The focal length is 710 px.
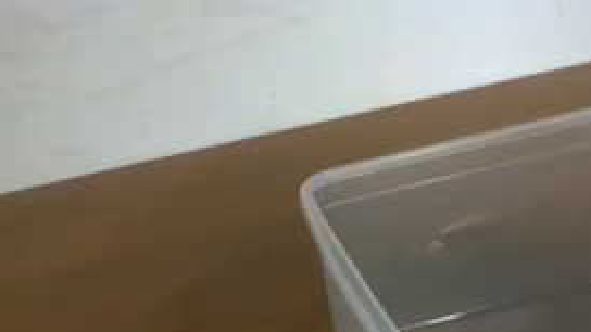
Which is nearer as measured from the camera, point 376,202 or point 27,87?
point 376,202

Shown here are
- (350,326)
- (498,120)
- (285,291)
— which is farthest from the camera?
(498,120)

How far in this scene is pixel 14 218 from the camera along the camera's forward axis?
1.818 feet

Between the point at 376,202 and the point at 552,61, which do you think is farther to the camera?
the point at 552,61

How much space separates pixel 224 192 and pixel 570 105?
298 millimetres

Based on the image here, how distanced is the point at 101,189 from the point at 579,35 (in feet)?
1.493

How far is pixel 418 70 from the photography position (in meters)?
0.665

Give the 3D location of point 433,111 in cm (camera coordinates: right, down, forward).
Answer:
(11.8, -4.6, 64.8)

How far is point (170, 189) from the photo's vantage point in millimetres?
568

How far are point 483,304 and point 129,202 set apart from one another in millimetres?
293

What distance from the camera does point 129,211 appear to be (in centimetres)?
54.0

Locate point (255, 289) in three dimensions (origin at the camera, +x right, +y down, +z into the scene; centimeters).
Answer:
(-2.5, 7.6, 42.8)

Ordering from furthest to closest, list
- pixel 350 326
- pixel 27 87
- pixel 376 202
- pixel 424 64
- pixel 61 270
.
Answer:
pixel 424 64 → pixel 27 87 → pixel 61 270 → pixel 376 202 → pixel 350 326

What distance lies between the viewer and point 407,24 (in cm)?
64.6

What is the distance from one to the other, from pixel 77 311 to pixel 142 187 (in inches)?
6.64

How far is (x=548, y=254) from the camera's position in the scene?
1.242ft

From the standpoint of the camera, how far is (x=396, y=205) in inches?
13.42

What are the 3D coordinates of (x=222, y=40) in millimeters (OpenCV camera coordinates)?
(-63, -104, 604)

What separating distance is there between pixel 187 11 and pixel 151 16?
0.030 m

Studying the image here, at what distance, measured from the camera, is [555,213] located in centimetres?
37.0

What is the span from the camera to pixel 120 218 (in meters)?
0.533
